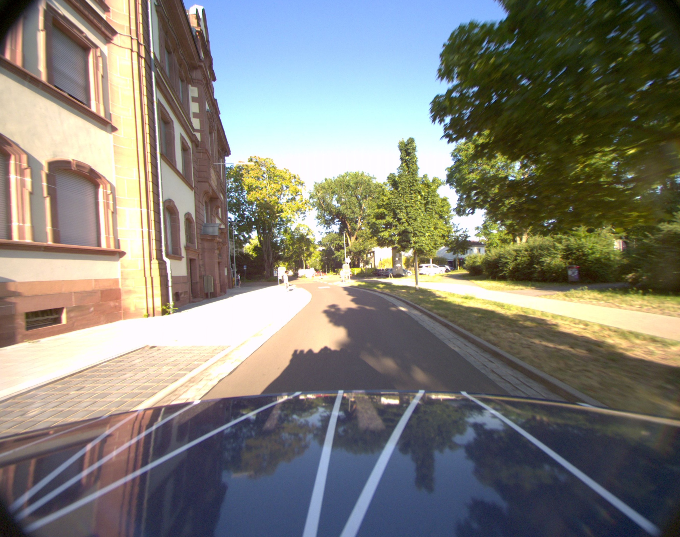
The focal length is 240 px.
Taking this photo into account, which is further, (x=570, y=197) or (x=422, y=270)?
(x=422, y=270)

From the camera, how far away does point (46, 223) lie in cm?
633

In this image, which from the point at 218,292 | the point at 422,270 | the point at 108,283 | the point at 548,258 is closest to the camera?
the point at 108,283

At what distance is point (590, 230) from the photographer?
3725 millimetres

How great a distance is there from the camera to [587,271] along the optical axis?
36.4 feet

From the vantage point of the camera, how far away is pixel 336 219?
5615 cm

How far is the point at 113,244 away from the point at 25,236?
2.19 m

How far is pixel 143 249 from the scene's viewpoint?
8.61 meters

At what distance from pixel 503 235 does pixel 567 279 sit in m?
10.8

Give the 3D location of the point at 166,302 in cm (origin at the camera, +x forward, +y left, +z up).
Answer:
(938, 688, -125)

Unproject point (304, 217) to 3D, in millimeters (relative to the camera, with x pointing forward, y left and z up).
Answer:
(47547, 7311, 10694)

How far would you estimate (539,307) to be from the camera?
7.80 meters

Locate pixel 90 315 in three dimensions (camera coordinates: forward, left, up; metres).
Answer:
(7.21, 7.58, -1.32)

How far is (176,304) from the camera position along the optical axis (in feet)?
36.1

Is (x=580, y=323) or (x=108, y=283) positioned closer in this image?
(x=580, y=323)

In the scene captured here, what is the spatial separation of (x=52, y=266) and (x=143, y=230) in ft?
8.69

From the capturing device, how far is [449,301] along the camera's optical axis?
1041 cm

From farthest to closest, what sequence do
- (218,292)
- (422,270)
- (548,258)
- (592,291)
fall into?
1. (422,270)
2. (218,292)
3. (548,258)
4. (592,291)

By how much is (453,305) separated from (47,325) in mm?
12481

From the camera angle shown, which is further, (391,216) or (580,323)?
(391,216)

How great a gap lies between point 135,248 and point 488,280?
2168 centimetres

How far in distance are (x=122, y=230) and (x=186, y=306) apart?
17.1 feet

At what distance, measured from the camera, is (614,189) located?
3.04 meters
